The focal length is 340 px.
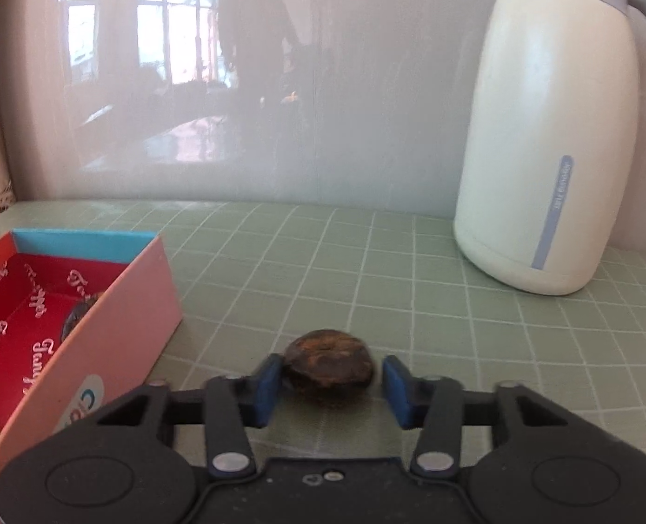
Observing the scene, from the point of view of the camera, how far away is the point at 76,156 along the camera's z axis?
1.352ft

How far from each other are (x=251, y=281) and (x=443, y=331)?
0.125 metres

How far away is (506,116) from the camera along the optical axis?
177 millimetres

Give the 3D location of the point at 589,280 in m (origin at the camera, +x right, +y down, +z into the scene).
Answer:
(0.201, 0.011, 0.206)

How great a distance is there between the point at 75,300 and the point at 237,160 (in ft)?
0.746

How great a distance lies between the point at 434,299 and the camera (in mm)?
210

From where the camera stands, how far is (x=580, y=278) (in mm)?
196

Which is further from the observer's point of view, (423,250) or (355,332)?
(423,250)

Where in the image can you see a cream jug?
(547,151)

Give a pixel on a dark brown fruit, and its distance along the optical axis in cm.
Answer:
[328,364], 12.4 cm

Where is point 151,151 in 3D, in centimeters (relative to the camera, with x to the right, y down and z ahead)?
(-21.4, -14.0, 38.1)

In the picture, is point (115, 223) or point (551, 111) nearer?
point (551, 111)

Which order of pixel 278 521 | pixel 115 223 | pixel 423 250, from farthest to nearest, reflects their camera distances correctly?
pixel 115 223 → pixel 423 250 → pixel 278 521

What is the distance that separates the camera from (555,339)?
0.567 ft

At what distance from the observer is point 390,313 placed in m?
0.199

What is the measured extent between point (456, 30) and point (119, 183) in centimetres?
44.8

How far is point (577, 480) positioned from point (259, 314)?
181 mm

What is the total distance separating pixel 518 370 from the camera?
157 millimetres

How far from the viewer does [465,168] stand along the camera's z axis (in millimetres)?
232
